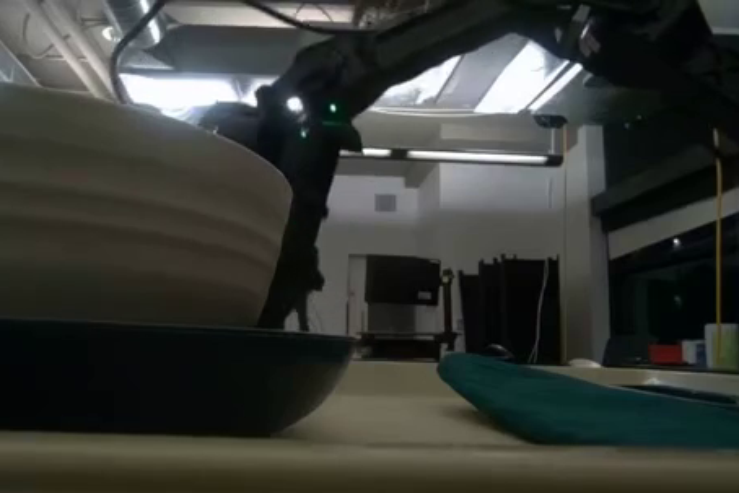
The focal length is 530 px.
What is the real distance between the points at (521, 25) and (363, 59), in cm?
14.3
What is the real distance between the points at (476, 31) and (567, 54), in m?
0.097
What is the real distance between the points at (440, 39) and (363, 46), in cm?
6.5
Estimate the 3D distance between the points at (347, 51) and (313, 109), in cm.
5.7
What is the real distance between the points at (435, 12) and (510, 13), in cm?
6.2
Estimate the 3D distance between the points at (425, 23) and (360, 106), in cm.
8.7
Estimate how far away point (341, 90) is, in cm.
46.4
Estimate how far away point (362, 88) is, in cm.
47.1
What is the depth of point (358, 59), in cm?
46.3
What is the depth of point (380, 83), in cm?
47.9
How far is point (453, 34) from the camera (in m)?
0.455
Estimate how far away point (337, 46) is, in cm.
46.8
